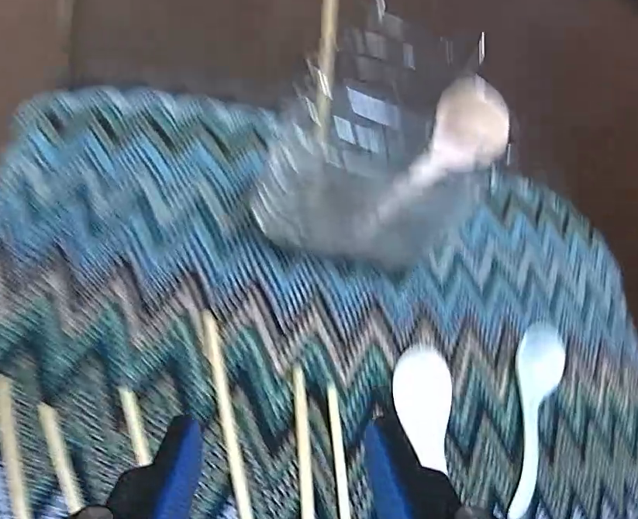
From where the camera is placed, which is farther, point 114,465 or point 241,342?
point 241,342

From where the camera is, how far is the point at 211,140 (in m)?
0.378

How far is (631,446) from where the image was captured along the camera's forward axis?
345mm

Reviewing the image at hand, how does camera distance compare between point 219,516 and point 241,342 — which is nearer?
point 219,516

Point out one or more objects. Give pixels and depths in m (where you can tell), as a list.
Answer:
- zigzag-patterned cloth (106, 214): 0.297 m
- clear glass holder (354, 153)

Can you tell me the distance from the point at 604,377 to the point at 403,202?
0.269 metres

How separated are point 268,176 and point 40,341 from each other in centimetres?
17.3

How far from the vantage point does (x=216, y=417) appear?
0.245 m

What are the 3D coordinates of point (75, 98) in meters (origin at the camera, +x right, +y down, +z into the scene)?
(-0.207, -0.144, 0.358)

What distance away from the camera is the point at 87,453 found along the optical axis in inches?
8.15

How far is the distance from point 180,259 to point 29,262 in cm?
9.8

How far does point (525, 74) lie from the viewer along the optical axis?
1.328ft

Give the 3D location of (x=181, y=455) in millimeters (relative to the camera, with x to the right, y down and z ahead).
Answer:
(-30, 43, 96)

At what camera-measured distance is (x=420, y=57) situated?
1.264ft

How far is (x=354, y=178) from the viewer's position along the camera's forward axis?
0.281 meters

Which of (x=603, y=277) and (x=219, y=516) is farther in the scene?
(x=603, y=277)

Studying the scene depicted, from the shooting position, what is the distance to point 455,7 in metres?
0.352

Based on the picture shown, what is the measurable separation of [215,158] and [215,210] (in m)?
0.057
